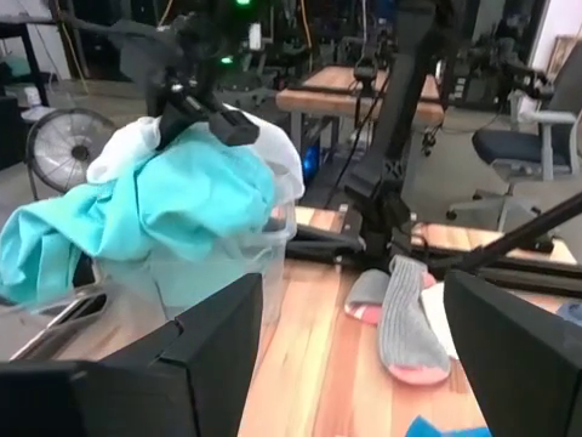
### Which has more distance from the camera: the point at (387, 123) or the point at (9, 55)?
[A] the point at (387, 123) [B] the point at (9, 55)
B

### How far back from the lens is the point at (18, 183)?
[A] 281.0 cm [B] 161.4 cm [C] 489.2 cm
A

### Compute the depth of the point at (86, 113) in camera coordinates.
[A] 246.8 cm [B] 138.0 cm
A

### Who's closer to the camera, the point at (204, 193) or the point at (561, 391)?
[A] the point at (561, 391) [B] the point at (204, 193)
A

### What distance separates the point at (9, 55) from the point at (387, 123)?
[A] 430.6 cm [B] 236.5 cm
A

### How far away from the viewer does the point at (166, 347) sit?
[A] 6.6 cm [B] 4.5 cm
A

